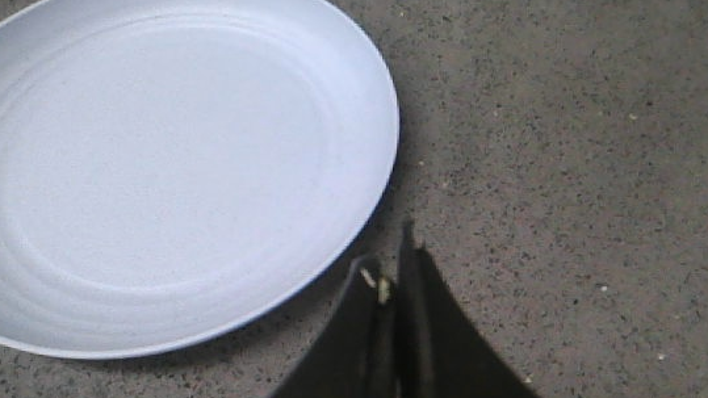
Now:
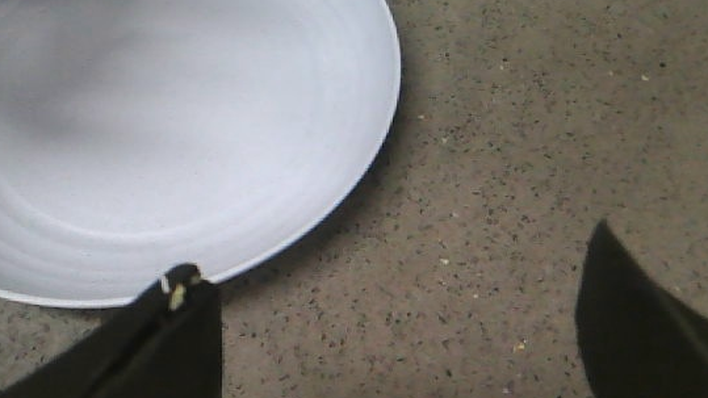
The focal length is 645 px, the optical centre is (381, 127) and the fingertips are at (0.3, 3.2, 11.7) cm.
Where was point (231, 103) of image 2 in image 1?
[241, 159]
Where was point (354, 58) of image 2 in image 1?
[354, 111]
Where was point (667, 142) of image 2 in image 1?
[659, 176]
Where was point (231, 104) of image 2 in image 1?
[241, 160]
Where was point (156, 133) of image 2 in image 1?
[171, 191]
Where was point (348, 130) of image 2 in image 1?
[352, 179]
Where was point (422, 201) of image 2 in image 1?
[425, 243]
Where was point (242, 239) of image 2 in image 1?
[254, 287]
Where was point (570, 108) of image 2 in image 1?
[563, 148]
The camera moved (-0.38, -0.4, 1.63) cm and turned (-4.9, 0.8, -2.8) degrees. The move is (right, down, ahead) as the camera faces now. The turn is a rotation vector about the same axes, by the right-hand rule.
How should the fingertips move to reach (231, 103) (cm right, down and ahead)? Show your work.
In image 1: (241, 159)
Lens distortion: small
Corrected for the turn = (241, 159) rotated by (4.9, -0.8, 2.8) degrees = (232, 97)
Disparity in y = 97 - 103 = -6 px, too small to triangulate
Estimated depth ≈ 30.5 cm
Right of the camera = (x - centre x) × depth / focal length = (231 - 381) × 30.5 / 645 = -7.1 cm
Down from the camera = (y - centre y) × depth / focal length = (103 - 127) × 30.5 / 645 = -1.1 cm
Offset = (right, down, depth) - fingertips = (-7.1, -1.1, 30.5) - (0.3, 3.2, 11.7) = (-7.4, -4.3, 18.8) cm
Would the fingertips close on that exact spot? no
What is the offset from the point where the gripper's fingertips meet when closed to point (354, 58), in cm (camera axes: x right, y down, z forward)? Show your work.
In image 1: (354, 111)
Lens distortion: small
Corrected for the turn = (354, 111) rotated by (4.9, -0.8, 2.8) degrees = (347, 54)
Disparity in x = 347 - 354 = -7 px, too small to triangulate
Estimated depth ≈ 31.2 cm
Right of the camera = (x - centre x) × depth / focal length = (354 - 381) × 31.2 / 645 = -1.3 cm
Down from the camera = (y - centre y) × depth / focal length = (58 - 127) × 31.2 / 645 = -3.3 cm
Offset = (right, down, depth) - fingertips = (-1.3, -3.3, 31.2) - (0.3, 3.2, 11.7) = (-1.6, -6.5, 19.5) cm
Would the fingertips close on that exact spot? no
